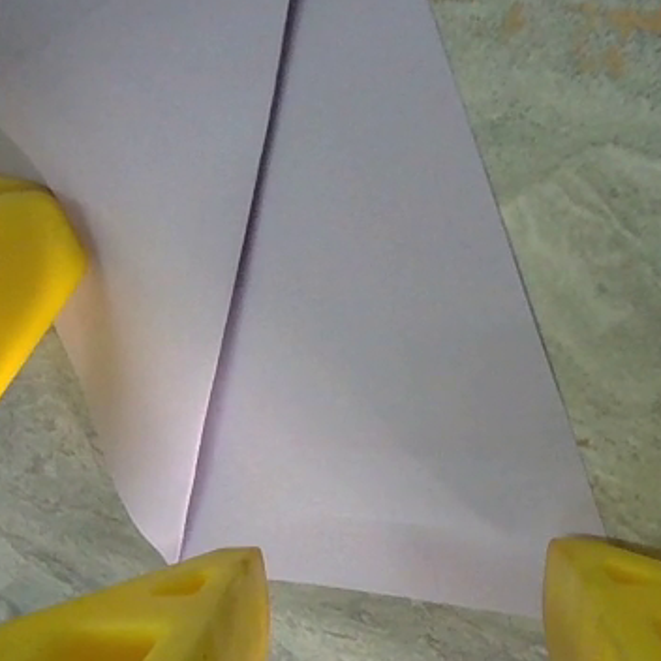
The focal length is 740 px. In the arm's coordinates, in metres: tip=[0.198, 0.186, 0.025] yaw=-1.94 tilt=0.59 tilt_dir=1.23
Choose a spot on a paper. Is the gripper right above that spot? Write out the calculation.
Paper: at (385, 445)
Spot straight below the gripper: (459, 516)
Offset right in the picture ≈ -0.012 m
Offset up in the picture ≈ 0.008 m
Picture right, in the arm's axes = (cos(yaw), sin(yaw)) = (cos(-1.94), sin(-1.94)) = (-0.361, -0.933)
Picture up, in the arm's axes = (-sin(yaw), cos(yaw)) = (0.933, -0.361)
Move = offset right · picture right + offset up · picture up = -0.012 · (-0.361, -0.933) + 0.008 · (0.933, -0.361) = (0.012, 0.008) m
Goal = tip + move = (0.198, 0.186) + (0.012, 0.008) = (0.210, 0.194) m
Length of the move = √(0.012² + 0.008²) = 0.014 m
Lined up (within 0.02 m)? 0.014 < 0.02, so yes
